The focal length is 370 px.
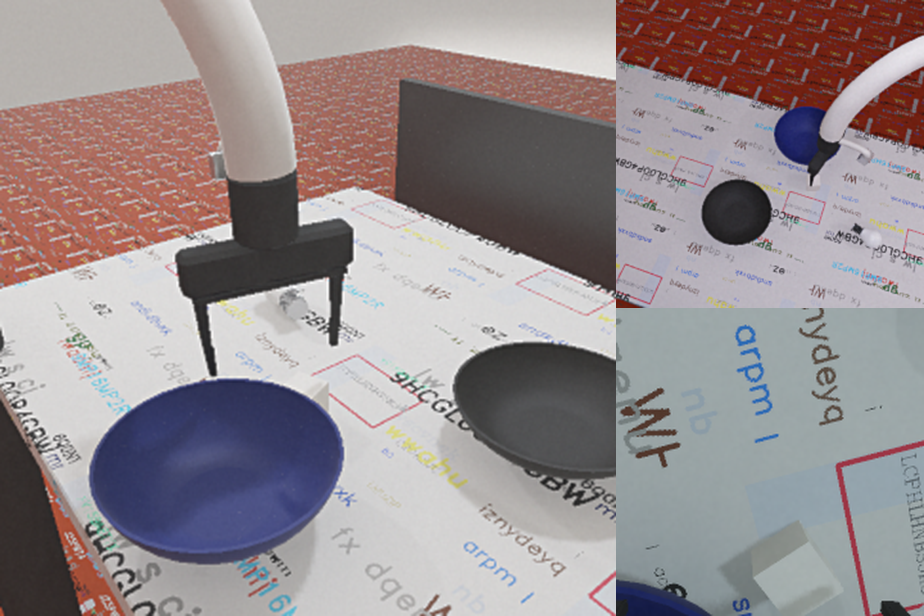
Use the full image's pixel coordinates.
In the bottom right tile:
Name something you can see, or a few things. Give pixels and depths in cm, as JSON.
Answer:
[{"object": "block", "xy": [794, 572], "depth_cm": 17.4}]

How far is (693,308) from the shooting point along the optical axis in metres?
0.181

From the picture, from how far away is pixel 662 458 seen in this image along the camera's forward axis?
19.1 centimetres

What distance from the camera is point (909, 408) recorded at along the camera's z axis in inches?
7.77

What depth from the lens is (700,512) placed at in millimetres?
197

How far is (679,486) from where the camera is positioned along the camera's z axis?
194 mm

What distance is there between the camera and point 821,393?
0.192 metres
